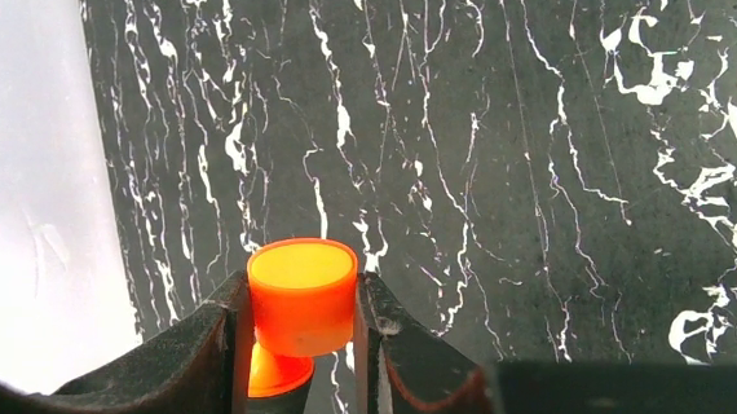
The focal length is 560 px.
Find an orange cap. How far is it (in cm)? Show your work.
Position in the image: (303, 271)
Endpoints: (302, 238), (302, 356)
Apparent size = 356 − 238 = 118 px
Real size ≈ 3.2 cm
Depth = focal length × real size ÷ apparent size = 560 × 3.2 ÷ 118 = 15.2 cm
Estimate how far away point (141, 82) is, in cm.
57.0
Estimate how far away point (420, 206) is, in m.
0.34
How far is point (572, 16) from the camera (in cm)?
26.5
